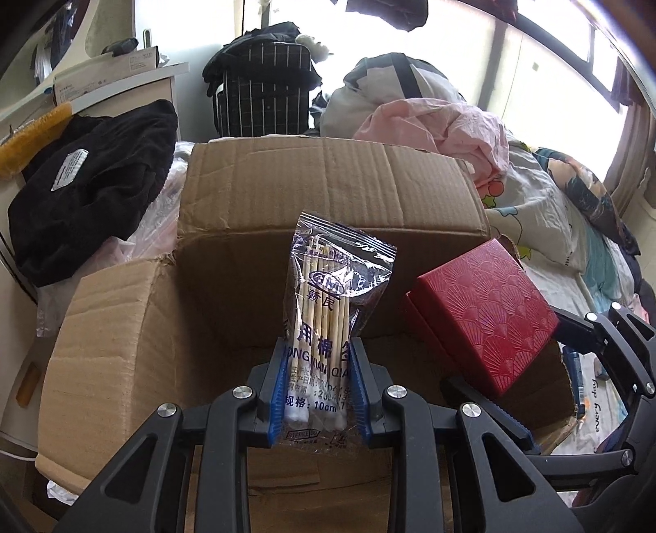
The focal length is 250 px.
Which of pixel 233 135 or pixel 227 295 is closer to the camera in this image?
pixel 227 295

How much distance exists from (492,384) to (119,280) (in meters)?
0.197

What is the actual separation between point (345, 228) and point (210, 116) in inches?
36.59

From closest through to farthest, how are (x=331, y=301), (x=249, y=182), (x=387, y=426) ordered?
(x=387, y=426)
(x=331, y=301)
(x=249, y=182)

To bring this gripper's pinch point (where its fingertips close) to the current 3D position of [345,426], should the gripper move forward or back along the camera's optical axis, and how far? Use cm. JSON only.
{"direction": "back", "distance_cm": 3.2}

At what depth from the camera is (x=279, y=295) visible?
0.187 metres

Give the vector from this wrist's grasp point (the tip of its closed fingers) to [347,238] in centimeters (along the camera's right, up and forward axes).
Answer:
(1.6, 5.8, 0.7)

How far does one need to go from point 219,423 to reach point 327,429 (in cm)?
5.3

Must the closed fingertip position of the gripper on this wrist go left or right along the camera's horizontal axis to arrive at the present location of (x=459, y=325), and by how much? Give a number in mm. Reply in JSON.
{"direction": "right", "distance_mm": 59}

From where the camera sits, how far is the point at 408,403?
71 mm

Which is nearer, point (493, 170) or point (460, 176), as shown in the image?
point (460, 176)

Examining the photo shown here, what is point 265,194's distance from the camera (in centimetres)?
14.8

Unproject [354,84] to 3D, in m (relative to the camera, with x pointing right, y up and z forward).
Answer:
(0.089, 0.490, 0.484)

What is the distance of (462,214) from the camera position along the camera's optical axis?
0.543ft

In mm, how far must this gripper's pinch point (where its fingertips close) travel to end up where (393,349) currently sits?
166

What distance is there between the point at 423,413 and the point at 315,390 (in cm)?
4.7

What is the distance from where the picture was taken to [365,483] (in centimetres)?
17.8

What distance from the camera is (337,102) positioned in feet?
1.721

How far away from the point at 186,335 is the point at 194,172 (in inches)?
4.45

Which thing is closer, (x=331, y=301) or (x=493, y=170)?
(x=331, y=301)

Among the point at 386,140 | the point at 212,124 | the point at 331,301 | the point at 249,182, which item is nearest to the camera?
the point at 331,301

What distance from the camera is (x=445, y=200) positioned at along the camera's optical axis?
0.166 meters

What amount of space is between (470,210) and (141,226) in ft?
1.114

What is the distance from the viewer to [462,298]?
100 mm

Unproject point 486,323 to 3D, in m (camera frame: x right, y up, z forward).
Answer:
(0.074, -0.018, 0.092)

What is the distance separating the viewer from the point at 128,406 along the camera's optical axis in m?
0.077

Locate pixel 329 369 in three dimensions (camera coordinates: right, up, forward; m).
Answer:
(0.005, -0.038, 0.105)
